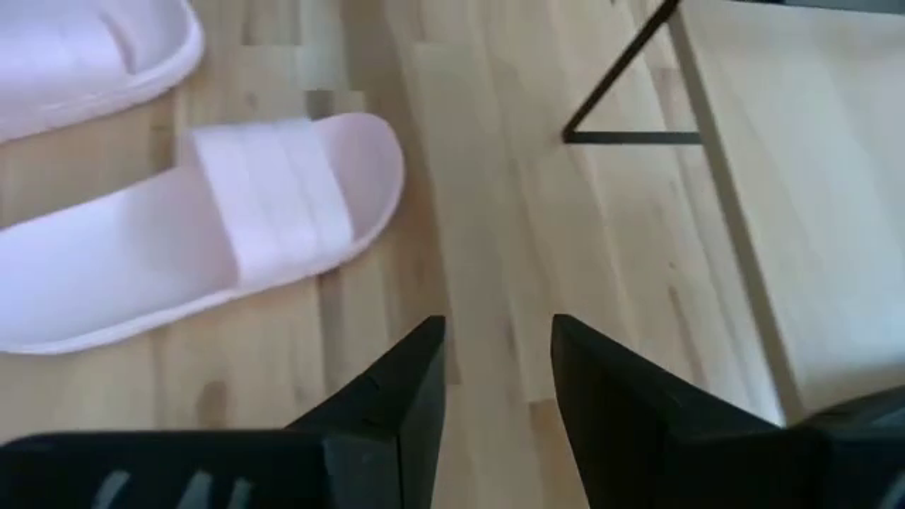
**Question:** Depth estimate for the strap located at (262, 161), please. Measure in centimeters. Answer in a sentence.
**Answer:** In camera coordinates, the strap located at (262, 161) has a depth of 26.2 cm.

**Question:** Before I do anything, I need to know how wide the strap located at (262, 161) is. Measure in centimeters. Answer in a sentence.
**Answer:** The real-world width of the strap located at (262, 161) is close to 6.7 cm.

